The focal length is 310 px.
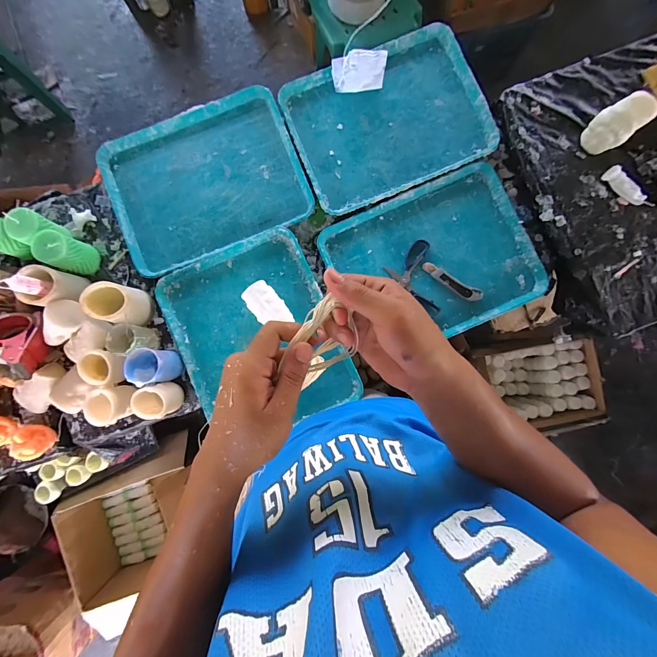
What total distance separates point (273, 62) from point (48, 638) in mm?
2391

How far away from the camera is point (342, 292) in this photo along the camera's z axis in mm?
242

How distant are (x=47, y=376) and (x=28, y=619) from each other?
957mm

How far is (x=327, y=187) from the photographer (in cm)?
72.5

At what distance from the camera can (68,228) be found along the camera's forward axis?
722 millimetres

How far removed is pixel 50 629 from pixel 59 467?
48.1cm

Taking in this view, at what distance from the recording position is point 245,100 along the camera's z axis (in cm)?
72.8

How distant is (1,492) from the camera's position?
1151 millimetres

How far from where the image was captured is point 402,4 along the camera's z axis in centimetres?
109.5

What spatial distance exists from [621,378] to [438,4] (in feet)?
5.43

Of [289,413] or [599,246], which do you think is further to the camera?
[599,246]

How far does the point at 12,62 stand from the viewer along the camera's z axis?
1.25 metres

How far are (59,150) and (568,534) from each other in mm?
2200

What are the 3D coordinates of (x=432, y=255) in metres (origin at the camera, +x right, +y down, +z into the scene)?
(0.241, -0.169, 0.709)

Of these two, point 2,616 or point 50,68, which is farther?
point 50,68

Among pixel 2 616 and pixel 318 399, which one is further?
pixel 2 616

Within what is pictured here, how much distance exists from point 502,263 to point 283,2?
176.0 cm

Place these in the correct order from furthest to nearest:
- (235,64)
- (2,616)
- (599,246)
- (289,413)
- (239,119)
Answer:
(235,64), (2,616), (239,119), (599,246), (289,413)

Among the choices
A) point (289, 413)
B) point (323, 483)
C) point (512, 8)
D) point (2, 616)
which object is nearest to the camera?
point (289, 413)

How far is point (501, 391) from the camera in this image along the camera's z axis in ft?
4.12

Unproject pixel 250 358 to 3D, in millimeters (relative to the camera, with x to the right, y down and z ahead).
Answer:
(-63, 24, 248)

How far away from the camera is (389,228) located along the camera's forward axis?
72.4 cm

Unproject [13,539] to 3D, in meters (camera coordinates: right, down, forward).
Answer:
(-1.209, 0.808, 1.174)
